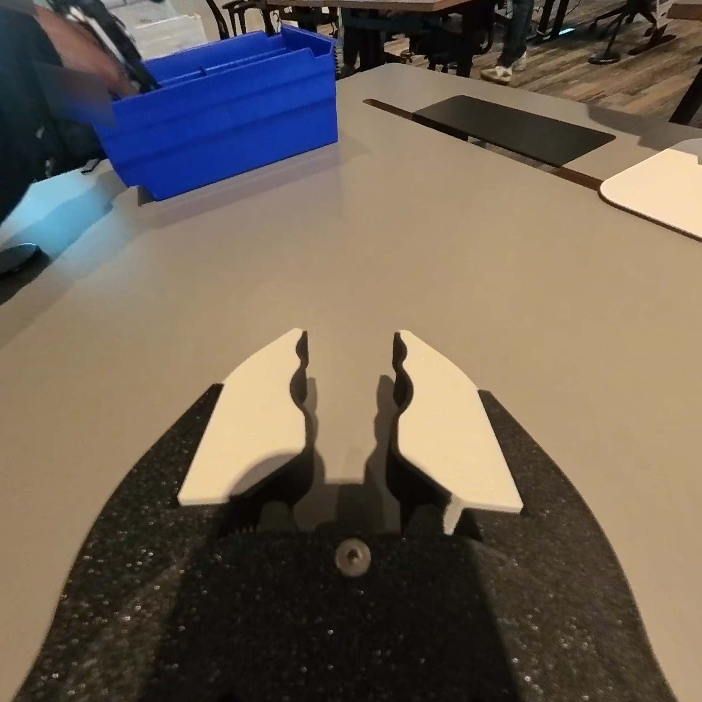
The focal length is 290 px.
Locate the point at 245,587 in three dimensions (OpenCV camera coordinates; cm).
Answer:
(-1.6, 3.6, 4.5)

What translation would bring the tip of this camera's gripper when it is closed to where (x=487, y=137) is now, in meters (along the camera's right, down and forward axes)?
(0.174, -0.262, 0.232)

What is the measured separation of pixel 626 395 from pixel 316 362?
187mm

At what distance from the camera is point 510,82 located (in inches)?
105.46

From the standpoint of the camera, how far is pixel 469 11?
5.968ft

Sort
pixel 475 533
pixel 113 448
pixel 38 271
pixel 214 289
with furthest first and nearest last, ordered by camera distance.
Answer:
1. pixel 38 271
2. pixel 214 289
3. pixel 113 448
4. pixel 475 533

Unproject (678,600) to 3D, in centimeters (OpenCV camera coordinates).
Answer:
(13.2, 10.0, 11.9)

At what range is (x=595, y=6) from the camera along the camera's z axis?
3.578 meters

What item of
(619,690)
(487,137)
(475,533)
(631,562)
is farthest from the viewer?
(487,137)

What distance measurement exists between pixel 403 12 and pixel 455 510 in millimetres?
2803

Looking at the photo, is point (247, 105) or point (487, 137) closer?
point (247, 105)

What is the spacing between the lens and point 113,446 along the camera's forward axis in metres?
0.191

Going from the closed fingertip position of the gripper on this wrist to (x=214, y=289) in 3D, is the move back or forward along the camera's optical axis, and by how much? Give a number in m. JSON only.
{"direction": "forward", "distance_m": 0.127}

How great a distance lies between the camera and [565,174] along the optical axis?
1.019 ft

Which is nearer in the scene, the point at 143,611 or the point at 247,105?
the point at 143,611

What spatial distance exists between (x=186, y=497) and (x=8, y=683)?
178 millimetres

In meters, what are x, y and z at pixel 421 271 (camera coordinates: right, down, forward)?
(0.060, -0.068, 0.249)

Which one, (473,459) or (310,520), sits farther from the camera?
(310,520)

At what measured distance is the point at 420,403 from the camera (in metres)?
0.084

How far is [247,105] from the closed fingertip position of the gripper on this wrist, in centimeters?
36.9

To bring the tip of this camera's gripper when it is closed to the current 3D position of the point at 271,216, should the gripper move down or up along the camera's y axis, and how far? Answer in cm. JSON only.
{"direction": "up", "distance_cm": 14.1}

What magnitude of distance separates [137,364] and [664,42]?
498.7 centimetres

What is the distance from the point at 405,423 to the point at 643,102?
346.7 centimetres

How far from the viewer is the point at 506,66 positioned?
2766mm

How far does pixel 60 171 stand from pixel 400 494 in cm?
62.6

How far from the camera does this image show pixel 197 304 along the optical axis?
260 mm

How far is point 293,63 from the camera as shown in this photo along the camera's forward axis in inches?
13.26
